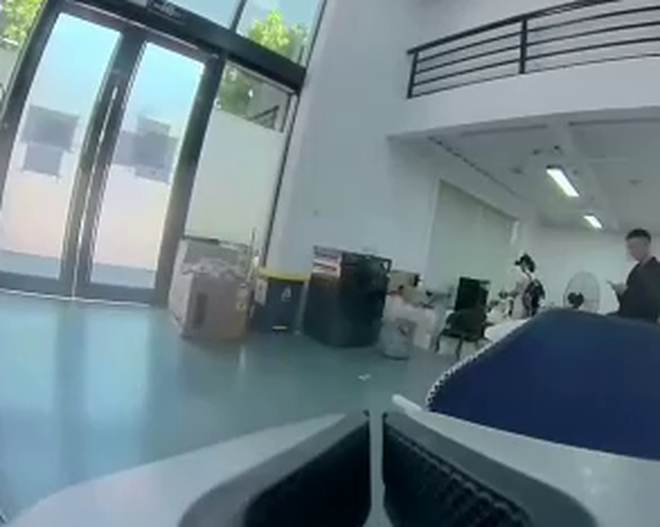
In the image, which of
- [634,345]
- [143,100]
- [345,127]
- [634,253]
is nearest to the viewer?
[634,345]

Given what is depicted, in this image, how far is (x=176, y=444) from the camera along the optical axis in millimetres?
1188

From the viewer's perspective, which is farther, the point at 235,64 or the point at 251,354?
the point at 235,64

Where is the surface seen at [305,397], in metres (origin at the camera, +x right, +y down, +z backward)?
(-0.148, 0.761, -1.874)

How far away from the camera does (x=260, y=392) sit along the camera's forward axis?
1807 mm

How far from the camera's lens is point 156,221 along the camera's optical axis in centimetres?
292.3

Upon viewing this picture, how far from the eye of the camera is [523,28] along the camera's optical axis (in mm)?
2729

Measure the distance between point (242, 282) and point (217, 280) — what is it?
7.67 inches

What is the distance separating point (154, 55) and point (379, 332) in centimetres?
329.4

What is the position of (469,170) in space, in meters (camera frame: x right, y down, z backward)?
(2.295, -1.552, -5.202)

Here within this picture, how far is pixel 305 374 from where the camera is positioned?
2.191m

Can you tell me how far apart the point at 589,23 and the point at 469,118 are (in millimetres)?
1548

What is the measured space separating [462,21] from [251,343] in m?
4.338

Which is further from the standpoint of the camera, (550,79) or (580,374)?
(550,79)

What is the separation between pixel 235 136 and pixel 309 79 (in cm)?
101.8

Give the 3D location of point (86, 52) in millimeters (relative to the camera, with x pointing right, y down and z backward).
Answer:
(-2077, -1717, -2276)

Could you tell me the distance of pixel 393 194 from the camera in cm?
423.4

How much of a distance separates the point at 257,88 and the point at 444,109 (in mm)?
2013

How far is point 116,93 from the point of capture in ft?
8.221

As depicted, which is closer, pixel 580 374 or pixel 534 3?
pixel 580 374

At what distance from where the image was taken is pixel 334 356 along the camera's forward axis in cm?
266.7

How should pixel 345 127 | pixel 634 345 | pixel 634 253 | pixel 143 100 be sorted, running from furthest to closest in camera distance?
pixel 345 127 → pixel 143 100 → pixel 634 253 → pixel 634 345

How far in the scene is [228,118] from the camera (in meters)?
3.123
